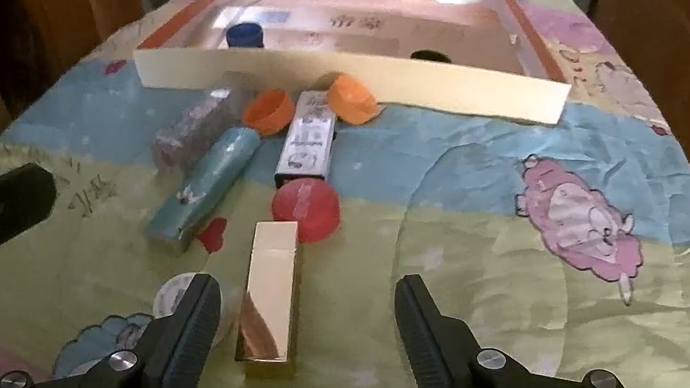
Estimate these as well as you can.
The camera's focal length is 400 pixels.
**Question:** Estimate the distance from the camera to the gold box at pixel x=268, y=305.
**Answer:** 13.2 cm.

**Question:** Estimate the distance from the camera to the cardboard tray at pixel x=446, y=89.
**Answer:** 22.6 cm.

**Question:** how wide the gold box at pixel x=268, y=305 is?
**Answer:** 2.0 cm.

**Question:** How far is it from the cardboard tray at pixel x=446, y=89 over to the gold box at pixel x=268, y=305?
**Answer:** 16.7 cm.

